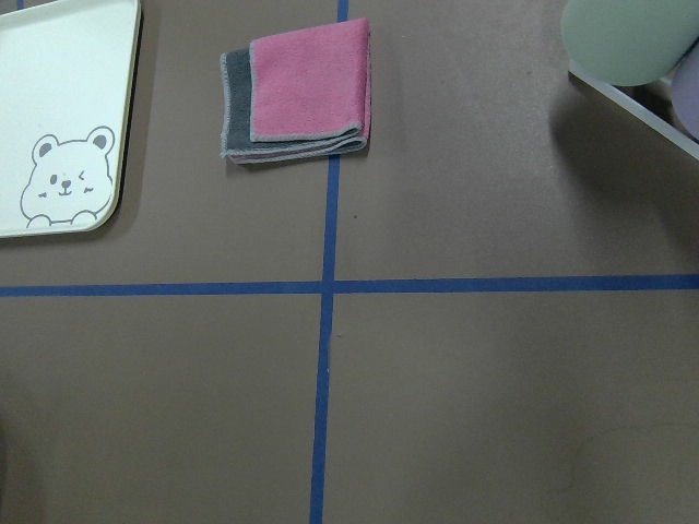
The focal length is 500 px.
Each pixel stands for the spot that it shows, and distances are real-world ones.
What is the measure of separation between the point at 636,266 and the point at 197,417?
0.350 meters

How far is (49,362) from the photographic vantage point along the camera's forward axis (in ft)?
1.538

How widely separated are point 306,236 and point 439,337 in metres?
0.137

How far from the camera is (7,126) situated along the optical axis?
21.77 inches

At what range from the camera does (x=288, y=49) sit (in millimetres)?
447

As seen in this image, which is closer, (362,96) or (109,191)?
(362,96)

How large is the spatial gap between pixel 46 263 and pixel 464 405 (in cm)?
41.7

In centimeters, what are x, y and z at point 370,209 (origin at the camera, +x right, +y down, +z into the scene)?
(1.7, -4.1, 40.6)

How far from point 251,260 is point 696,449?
0.341 metres

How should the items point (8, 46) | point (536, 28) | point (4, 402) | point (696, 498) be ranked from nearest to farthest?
point (696, 498)
point (536, 28)
point (4, 402)
point (8, 46)

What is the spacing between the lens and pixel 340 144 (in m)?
0.415

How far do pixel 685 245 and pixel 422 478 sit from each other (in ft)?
0.782

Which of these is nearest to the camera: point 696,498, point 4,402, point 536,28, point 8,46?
point 696,498

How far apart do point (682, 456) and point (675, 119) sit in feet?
0.727

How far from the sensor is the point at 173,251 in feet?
1.491

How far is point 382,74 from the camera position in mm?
429

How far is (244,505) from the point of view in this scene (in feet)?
1.265

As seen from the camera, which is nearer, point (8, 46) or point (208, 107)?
point (208, 107)

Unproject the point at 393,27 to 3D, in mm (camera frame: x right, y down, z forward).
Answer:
(38, -201, 436)

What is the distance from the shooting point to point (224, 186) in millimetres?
453

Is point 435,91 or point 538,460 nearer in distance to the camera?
point 538,460

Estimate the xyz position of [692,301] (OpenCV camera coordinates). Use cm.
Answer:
(22.3, 2.7, 32.6)

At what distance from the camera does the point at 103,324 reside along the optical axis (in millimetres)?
460
